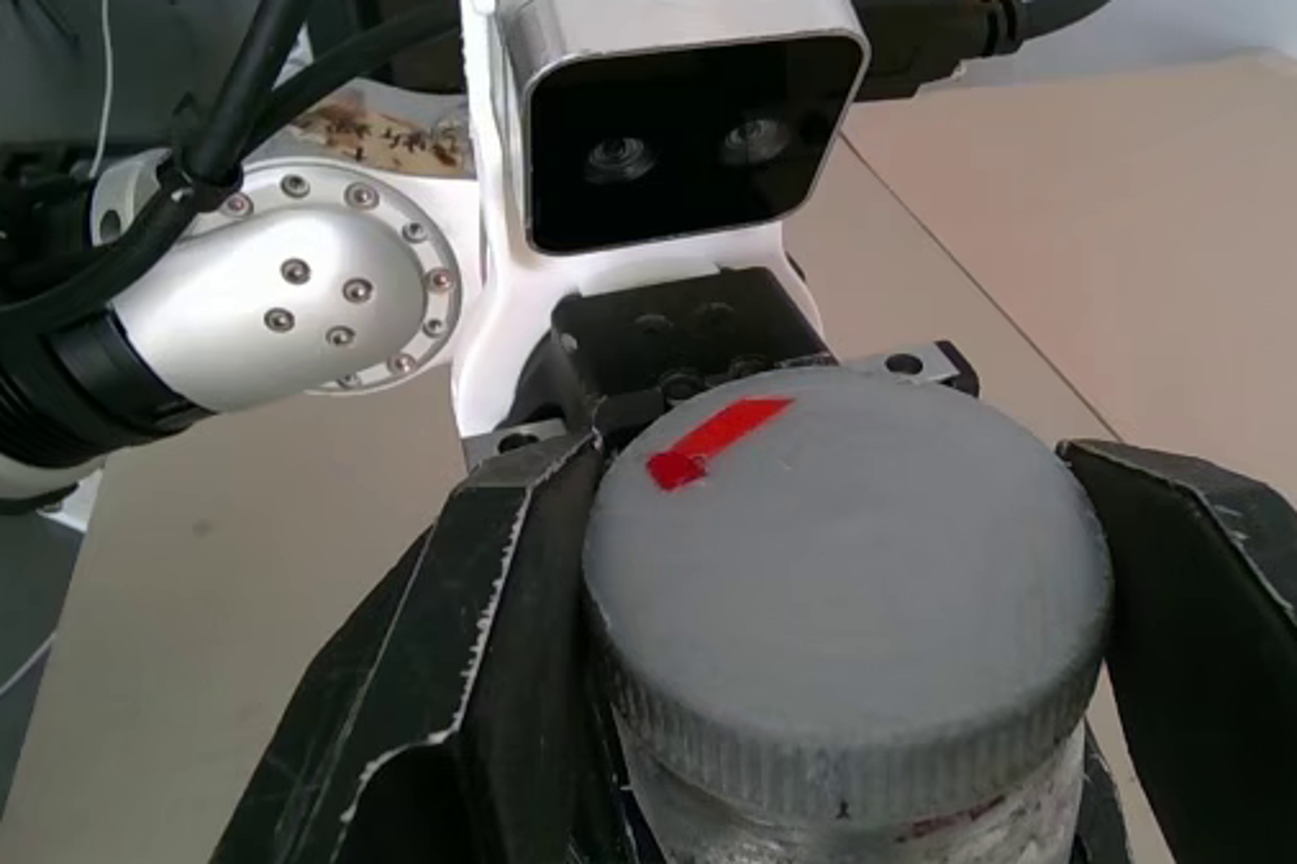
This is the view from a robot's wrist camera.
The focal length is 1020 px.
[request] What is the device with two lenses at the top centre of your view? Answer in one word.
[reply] Camera
[request] Check whether the lid at 844,580 measures more than 20 mm from side to side.
[reply] Yep
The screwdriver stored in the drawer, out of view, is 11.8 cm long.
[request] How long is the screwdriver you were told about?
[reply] 11.8 cm
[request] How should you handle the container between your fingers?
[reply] Grip it firmly around the sides and keep it upright, without squeezing too hard.
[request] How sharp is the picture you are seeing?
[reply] Slightly soft, but clear enough
[request] Please report the distance between the lens and the lid at 844,580.
[reply] It's roughly 82 mm from the lens.
